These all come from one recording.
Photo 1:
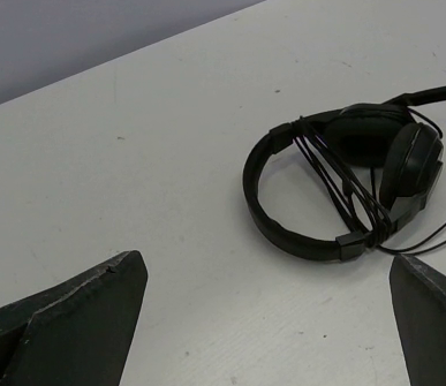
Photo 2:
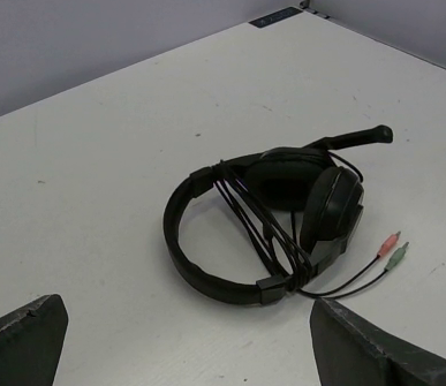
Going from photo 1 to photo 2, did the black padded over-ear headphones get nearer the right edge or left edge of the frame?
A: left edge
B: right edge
A
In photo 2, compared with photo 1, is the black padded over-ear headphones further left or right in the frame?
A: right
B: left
B
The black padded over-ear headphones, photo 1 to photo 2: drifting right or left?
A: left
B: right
A
